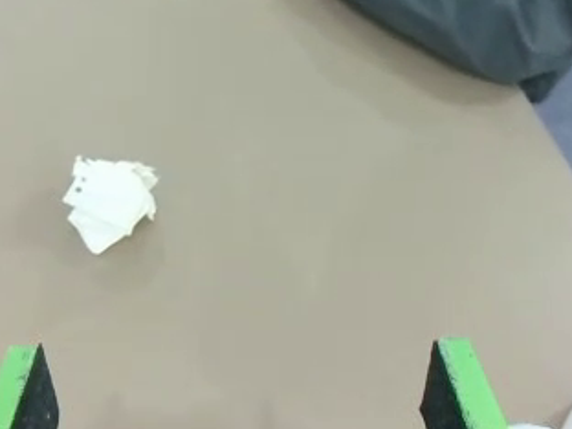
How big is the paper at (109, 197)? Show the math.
Actual size: about 6.4 cm
Edge pixels: (105, 250), (112, 161)
Size in the image = sqrt((112 - 105)^2 + (250 - 161)^2) = 89 px
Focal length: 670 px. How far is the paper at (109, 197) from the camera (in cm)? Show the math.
Distance from the camera = focal length * actual size / size in the image = 670 * 6.4 / 89 = 48.2 cm
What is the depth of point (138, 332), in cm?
44.7
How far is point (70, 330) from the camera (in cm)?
44.1
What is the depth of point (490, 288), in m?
0.50
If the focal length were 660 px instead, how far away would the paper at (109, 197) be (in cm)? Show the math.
Distance from the camera = focal length * actual size / size in the image = 660 * 6.4 / 89 = 47.5 cm
